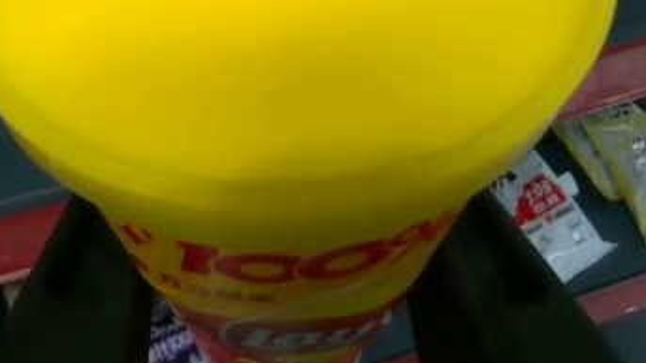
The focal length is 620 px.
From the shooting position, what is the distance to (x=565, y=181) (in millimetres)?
837

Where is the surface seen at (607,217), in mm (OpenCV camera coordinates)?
(355, 43, 851)

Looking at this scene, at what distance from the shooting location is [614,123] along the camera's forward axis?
92.7 centimetres

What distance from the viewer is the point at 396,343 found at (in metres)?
0.737

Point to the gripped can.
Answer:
(281, 72)

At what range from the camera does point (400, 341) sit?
29.08 inches

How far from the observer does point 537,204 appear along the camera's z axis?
32.02 inches

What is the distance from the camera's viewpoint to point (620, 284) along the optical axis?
0.799 metres

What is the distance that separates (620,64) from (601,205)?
1.610ft

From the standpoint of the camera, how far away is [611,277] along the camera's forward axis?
0.800m

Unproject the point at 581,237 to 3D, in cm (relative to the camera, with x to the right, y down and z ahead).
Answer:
(30.7, 6.7, 80.9)

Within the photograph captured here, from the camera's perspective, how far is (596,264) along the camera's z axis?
809mm
